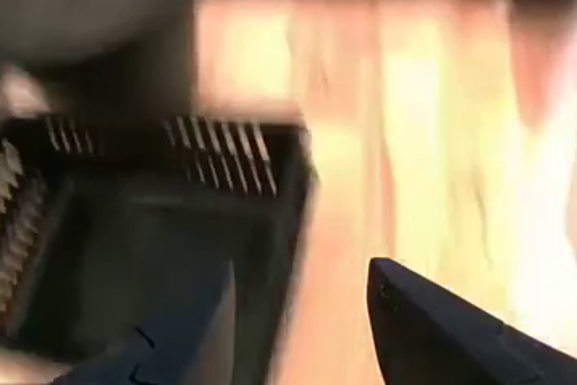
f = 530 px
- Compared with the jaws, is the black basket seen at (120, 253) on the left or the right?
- Looks like left.
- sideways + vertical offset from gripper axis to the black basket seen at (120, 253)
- It's 77 millimetres left and 62 millimetres down in the gripper's frame.
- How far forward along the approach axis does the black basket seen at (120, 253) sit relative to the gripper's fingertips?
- 138 millimetres forward.
